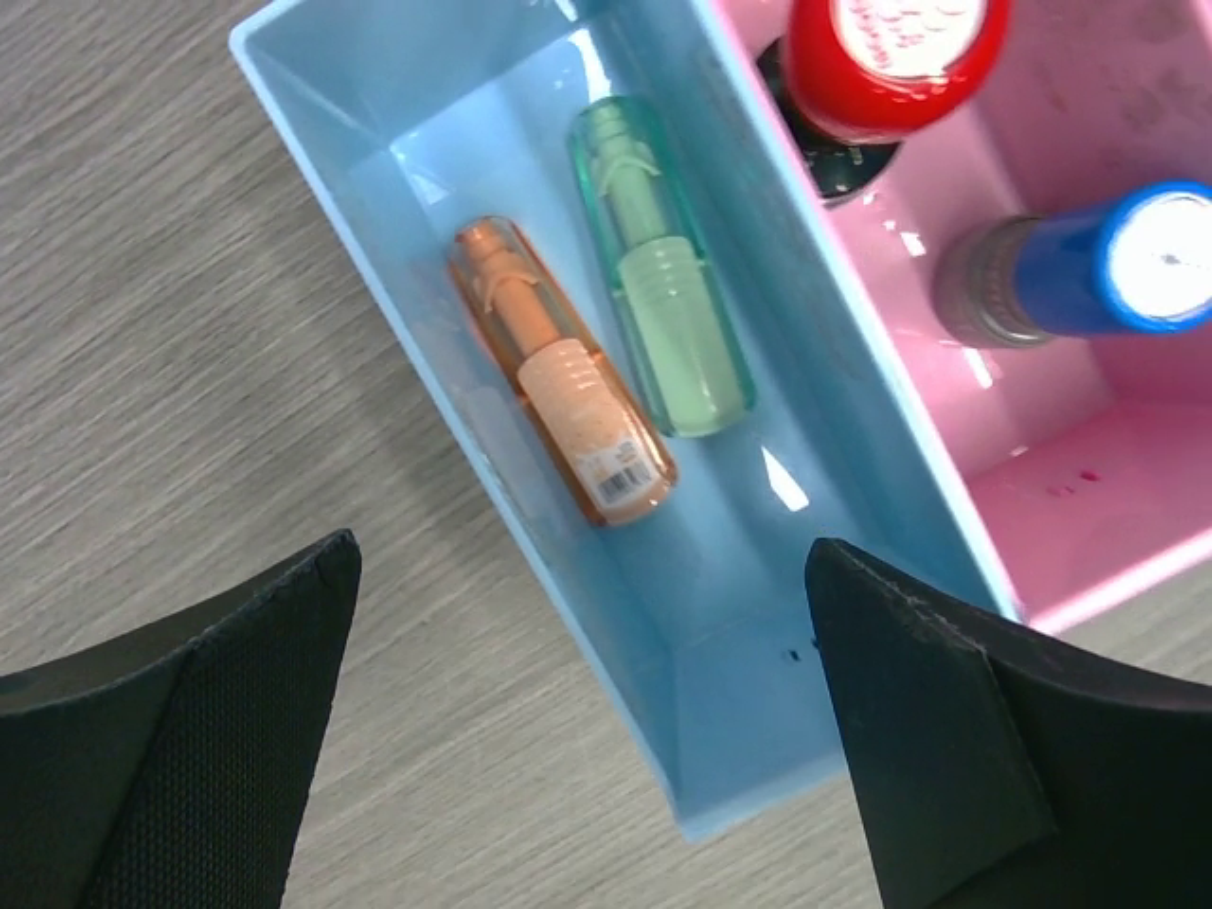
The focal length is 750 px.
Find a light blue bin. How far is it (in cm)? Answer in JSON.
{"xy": [423, 114], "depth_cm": 18.8}
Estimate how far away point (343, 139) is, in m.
0.156
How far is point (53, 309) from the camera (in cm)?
20.1
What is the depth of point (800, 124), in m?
0.146
